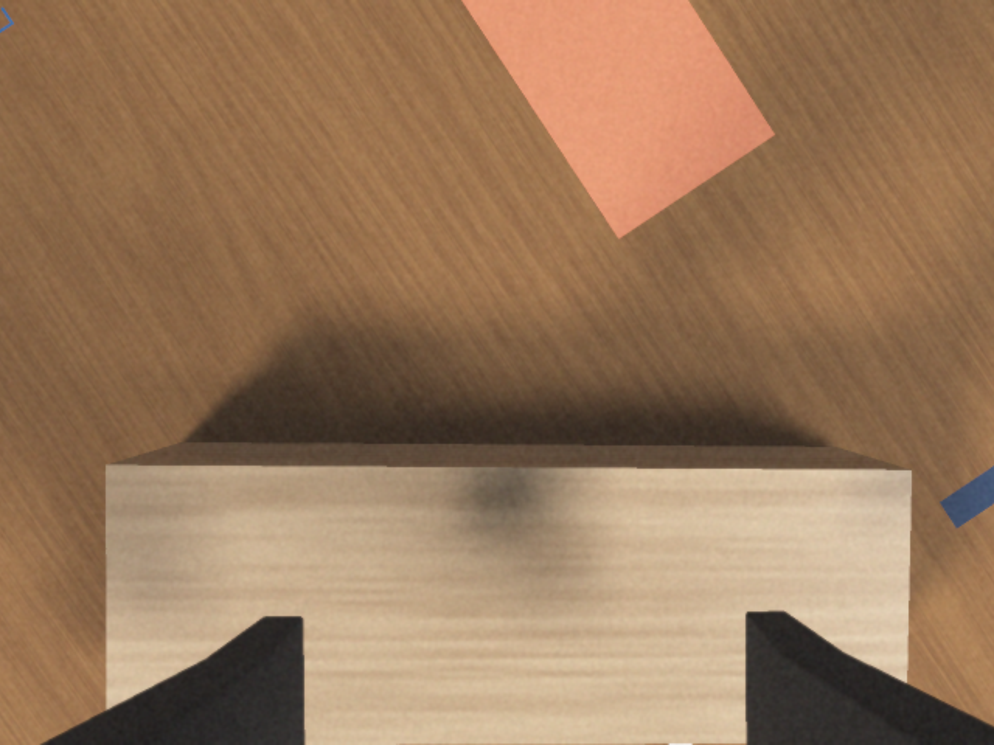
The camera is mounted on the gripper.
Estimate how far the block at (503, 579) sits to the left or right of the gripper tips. Should be 4 mm to the left.
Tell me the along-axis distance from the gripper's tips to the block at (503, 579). 38 mm forward.
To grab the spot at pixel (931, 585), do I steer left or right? Right, that's it.
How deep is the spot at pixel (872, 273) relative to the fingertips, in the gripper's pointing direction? Still 78 mm.
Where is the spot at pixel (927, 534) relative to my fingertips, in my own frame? 92 mm to the right, 8 mm up and 80 mm forward, gripper frame.
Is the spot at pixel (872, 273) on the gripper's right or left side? Looks like right.
